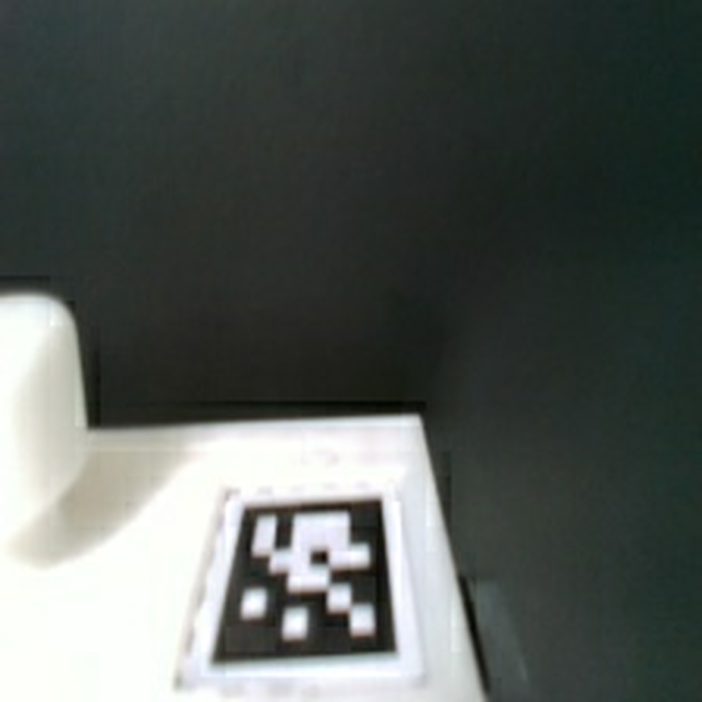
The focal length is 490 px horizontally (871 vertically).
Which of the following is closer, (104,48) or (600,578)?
(104,48)

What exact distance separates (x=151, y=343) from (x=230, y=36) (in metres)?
0.038

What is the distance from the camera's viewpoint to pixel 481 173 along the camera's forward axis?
0.097m

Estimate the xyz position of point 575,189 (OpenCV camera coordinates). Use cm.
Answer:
(4.3, -1.7, 9.8)

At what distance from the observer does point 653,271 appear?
0.101 metres

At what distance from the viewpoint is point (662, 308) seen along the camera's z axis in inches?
4.04

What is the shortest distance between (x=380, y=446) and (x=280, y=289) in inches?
1.25

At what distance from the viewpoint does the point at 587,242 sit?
100 mm

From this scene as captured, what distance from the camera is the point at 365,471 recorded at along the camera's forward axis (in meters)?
0.076

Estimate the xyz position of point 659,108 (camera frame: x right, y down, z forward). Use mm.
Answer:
(59, -26, 96)

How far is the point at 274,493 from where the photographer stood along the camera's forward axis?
0.238 feet

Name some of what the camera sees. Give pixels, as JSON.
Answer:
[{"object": "tag", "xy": [308, 581]}, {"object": "rounded white knob", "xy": [32, 424]}]

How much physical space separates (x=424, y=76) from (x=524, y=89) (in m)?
0.019

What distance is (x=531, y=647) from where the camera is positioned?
0.114 m

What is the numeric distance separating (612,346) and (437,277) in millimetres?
38

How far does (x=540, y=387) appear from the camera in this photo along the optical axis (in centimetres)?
10.5
